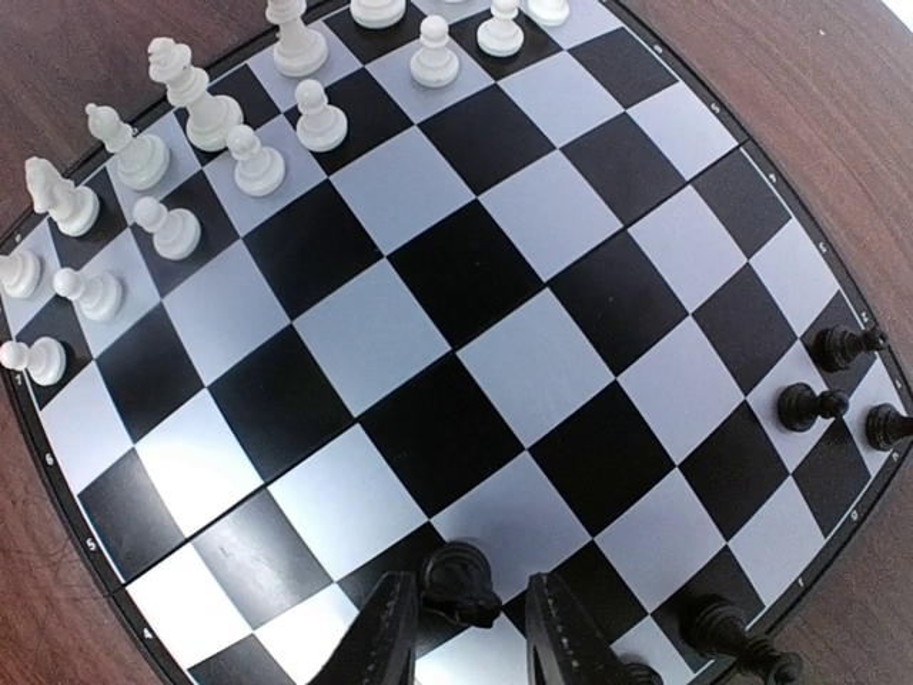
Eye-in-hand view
My camera shows the board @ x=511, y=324; should I move up or down in this frame to point straight at it?
Answer:
Up
For alignment with the tiny white chessmen @ x=176, y=231, what lateral step should the arm take? I need it in centimeters. Roughly is fine.
Answer:
Left 9 centimeters
Is the board to the gripper's left or to its right?
Answer:
Right
How far to go forward till I'm level with the tiny white chessmen @ x=176, y=231? I need it in centimeters. Roughly is fine.
Answer:
6 centimeters
From the camera's perspective on the wrist, up or down to point at the tiny white chessmen @ x=176, y=231?
Answer:
Up
How far does the board lie from the point of view of this shot? I need it in centimeters. Roughly is fine.
Answer:
13 centimeters
